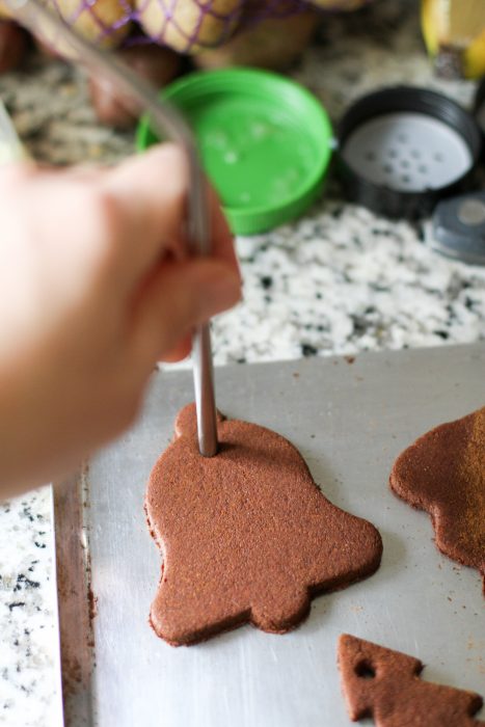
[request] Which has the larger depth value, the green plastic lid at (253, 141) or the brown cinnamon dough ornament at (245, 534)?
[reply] green plastic lid
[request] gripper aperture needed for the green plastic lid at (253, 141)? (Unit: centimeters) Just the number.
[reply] 7.1
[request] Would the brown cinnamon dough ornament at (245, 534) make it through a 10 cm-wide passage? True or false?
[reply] true
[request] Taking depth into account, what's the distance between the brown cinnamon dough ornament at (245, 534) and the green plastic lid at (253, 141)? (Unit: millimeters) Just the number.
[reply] 178
